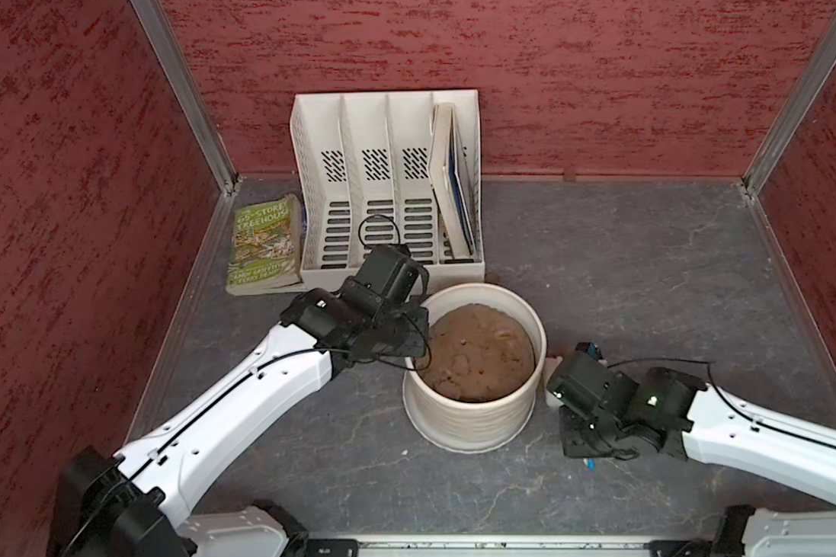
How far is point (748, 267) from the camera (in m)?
1.10
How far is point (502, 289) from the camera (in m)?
0.85
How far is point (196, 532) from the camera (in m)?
0.51
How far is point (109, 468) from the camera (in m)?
0.41
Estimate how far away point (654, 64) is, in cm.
104.7
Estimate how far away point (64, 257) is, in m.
0.77
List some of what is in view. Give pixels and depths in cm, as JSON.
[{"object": "book in file rack", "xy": [450, 161], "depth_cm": 91.6}, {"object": "green paperback book", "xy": [265, 245], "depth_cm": 106.5}]
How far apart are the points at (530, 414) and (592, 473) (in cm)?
12.4
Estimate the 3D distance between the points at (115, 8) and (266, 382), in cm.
74.3
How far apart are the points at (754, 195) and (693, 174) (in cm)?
15.2
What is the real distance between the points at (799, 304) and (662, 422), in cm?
73.2
